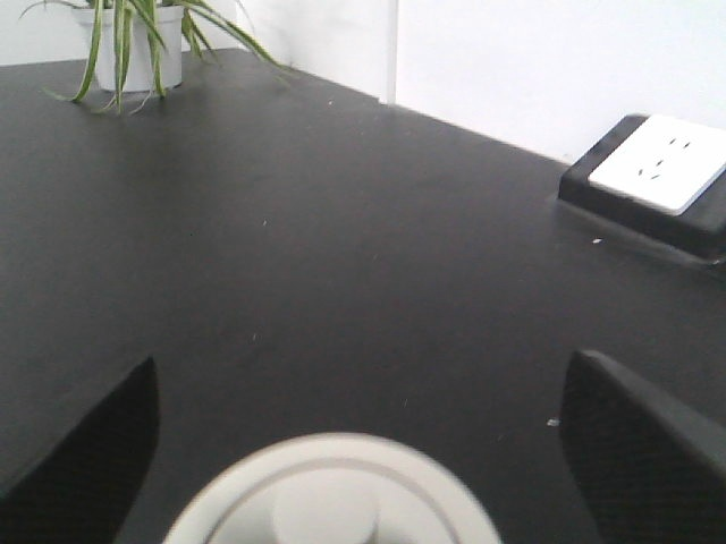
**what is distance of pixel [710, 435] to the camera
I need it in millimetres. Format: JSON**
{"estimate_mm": 88}

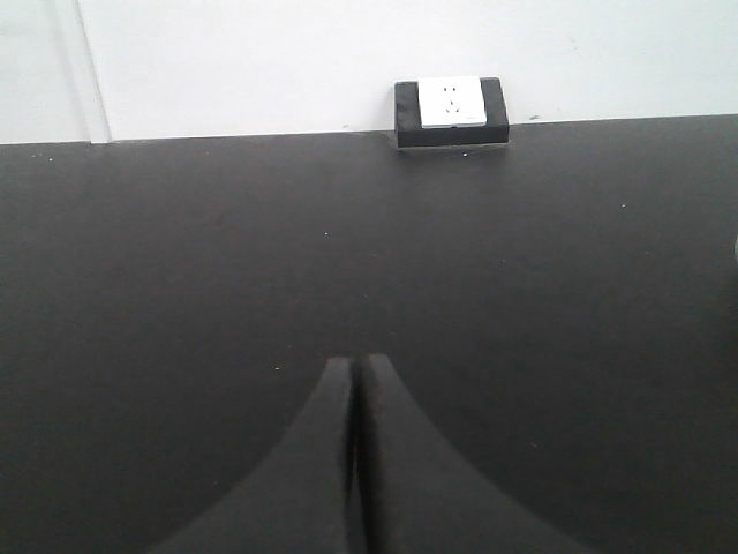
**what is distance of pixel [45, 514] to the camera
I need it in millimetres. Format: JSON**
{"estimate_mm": 281}

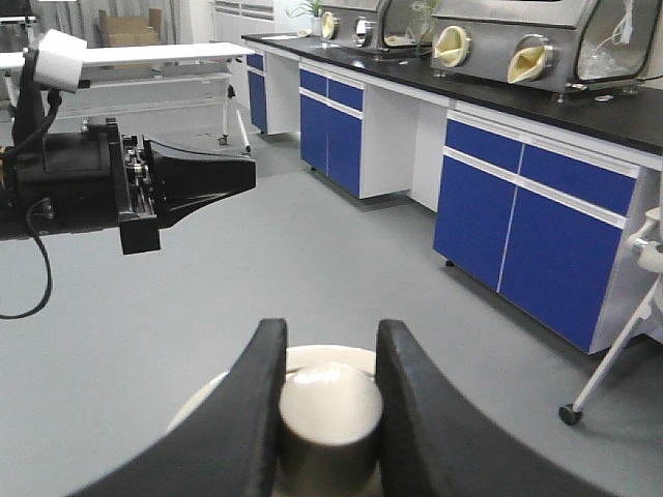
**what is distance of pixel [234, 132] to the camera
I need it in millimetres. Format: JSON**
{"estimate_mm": 3995}

